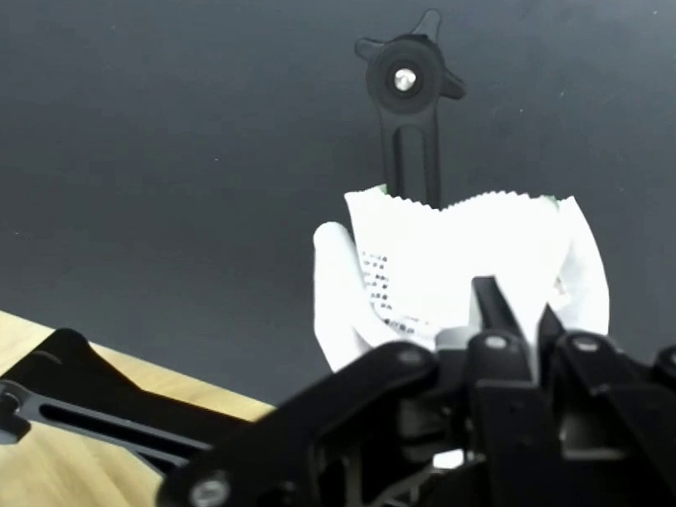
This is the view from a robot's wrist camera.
What's the distance from my viewpoint to the spot at pixel [543, 189] in mm?
Answer:
433 mm
What is the distance between the camera and the white cloth at pixel [444, 256] in mm?
Answer:
178 mm
Distance from camera to the spot at pixel [311, 31] minus distance to the spot at pixel [407, 67]: what is it in mm?
Answer:
228 mm
What distance is the spot at pixel [503, 236] from the camera at in mm?
Answer:
173 mm
In this picture, how far from the camera is the spot at pixel [524, 356] in mm?
Answer:
121 mm
Estimate how far from the lens the spot at pixel [591, 434] is. Answer in mm.
Answer:
105 mm
How far is the spot at pixel [495, 378] from me, looking through this camera in mm?
Answer:
107 mm
What's the length of the vector from the spot at pixel [543, 189] to the white cloth at pixel [444, 256] in mm?
Answer:
285 mm
